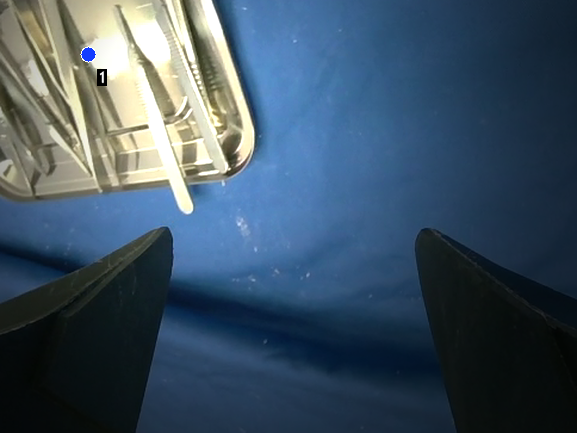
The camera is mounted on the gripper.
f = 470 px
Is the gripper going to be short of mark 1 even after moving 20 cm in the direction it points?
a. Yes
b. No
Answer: b.
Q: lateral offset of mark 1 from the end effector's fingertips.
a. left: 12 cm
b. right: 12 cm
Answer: a.
